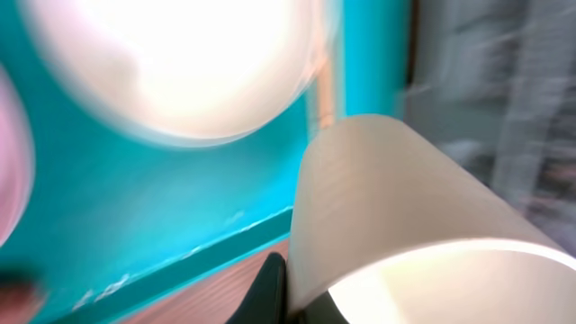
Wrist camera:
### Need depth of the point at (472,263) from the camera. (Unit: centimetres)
10.2

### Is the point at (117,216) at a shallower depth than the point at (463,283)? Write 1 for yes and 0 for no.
0

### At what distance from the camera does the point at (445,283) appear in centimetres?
10.9

